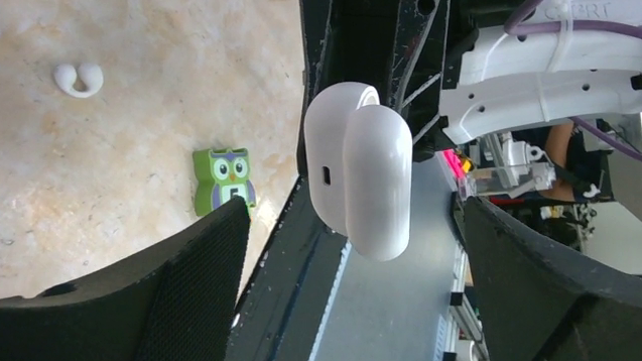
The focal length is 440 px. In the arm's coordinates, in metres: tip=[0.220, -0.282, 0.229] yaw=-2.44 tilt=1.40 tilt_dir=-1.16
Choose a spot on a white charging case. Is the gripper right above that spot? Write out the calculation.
White charging case: pixel (366, 167)
Going straight down, the gripper lands at: (39, 251)
Gap right in the picture ~ -0.008 m (measured parallel to the ground, though from here the point appears right of the landing spot)
Gap up in the picture ~ 0.011 m
Picture right, in the arm's axes = (cos(yaw), sin(yaw)) = (cos(-2.44), sin(-2.44)) = (-0.764, -0.645)
Picture up, in the arm's axes = (-sin(yaw), cos(yaw)) = (0.645, -0.764)
Move = gap right * picture right + gap up * picture up = -0.008 * (-0.764, -0.645) + 0.011 * (0.645, -0.764) = (0.013, -0.003) m
Goal = tip + move = (0.220, -0.282) + (0.013, -0.003) = (0.233, -0.285) m
Length of the move = sqrt(0.013**2 + (-0.003)**2) = 0.013 m
Lined up (within 0.02 m)? 0.013 < 0.02, so yes
